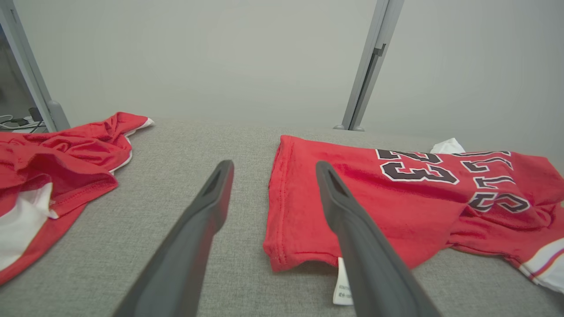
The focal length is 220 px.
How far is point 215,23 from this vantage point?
1.859 feet

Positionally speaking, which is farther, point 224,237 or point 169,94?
point 169,94

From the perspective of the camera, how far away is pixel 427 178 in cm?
24.2

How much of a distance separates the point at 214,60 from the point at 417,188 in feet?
1.952

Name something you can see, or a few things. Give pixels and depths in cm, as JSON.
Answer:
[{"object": "jersey", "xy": [396, 198], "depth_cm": 23.4}, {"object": "garment", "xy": [57, 153], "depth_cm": 19.4}]

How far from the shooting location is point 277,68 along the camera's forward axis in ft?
2.062

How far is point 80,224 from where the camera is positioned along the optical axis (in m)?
0.195

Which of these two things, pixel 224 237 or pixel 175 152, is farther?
pixel 175 152

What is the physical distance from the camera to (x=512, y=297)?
6.80 inches

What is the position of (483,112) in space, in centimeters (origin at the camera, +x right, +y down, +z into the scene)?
(67.9, -13.6, 69.2)

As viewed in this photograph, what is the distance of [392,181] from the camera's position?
25.2 cm

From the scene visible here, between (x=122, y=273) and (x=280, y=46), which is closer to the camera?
(x=122, y=273)

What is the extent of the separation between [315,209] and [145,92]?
692mm

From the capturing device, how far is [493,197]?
0.215 metres

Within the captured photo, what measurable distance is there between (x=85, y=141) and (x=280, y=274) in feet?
0.874

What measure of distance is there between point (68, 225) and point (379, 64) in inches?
28.58

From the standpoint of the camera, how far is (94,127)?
0.284 m

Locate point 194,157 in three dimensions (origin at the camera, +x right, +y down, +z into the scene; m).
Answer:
(-0.117, 0.007, 0.295)
